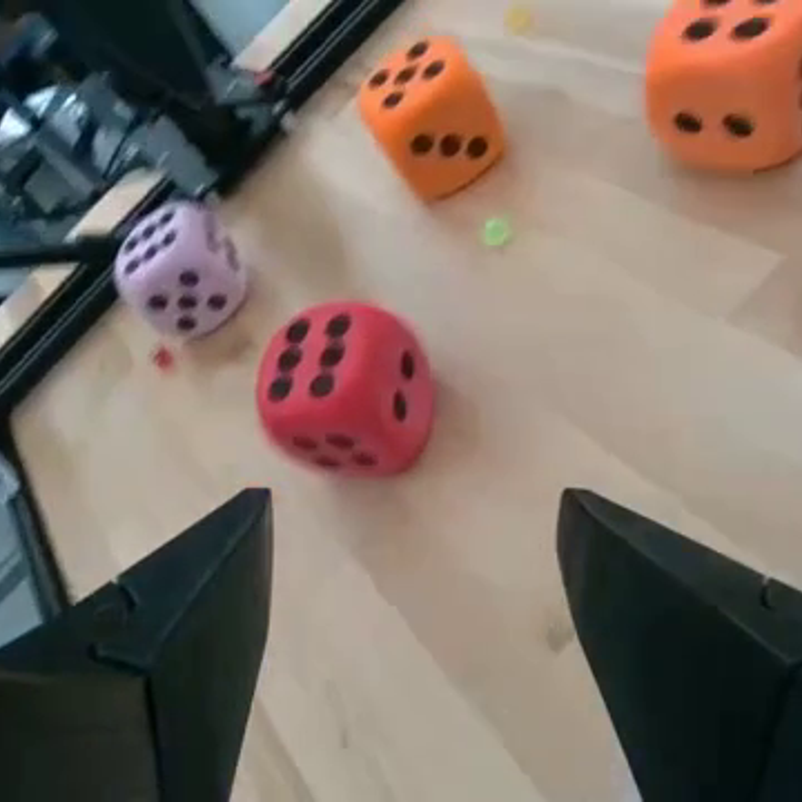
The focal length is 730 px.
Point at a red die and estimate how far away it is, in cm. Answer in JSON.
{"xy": [344, 390], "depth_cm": 38.6}
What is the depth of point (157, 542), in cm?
52.0
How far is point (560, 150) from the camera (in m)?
0.504
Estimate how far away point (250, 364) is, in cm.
56.3
